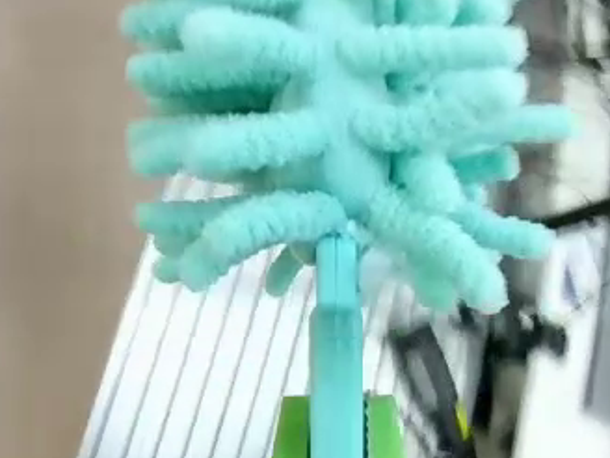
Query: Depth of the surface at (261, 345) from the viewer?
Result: 0.741 m
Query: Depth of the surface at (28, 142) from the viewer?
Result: 0.508 m
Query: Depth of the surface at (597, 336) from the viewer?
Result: 0.903 m
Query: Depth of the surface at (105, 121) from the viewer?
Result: 0.549 m
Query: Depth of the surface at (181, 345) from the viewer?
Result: 0.692 m
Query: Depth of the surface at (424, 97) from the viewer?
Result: 0.113 m
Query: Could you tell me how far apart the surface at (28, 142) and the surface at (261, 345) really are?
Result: 0.354 m
